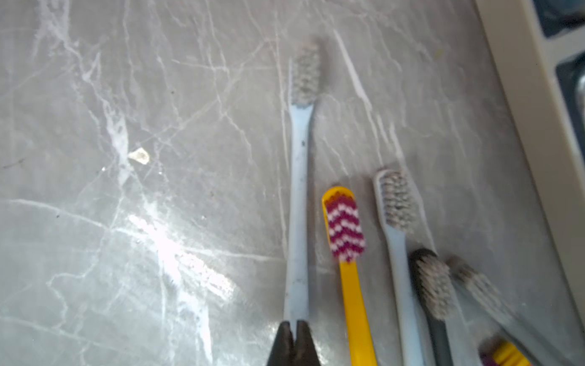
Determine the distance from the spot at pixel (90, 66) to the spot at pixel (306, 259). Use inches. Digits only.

4.4

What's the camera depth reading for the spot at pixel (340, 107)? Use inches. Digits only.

4.4

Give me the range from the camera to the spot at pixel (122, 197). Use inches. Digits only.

4.6

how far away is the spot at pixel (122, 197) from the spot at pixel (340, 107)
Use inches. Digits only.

3.7

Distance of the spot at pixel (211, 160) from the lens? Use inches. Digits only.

4.5

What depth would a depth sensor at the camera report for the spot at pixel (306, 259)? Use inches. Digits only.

4.6

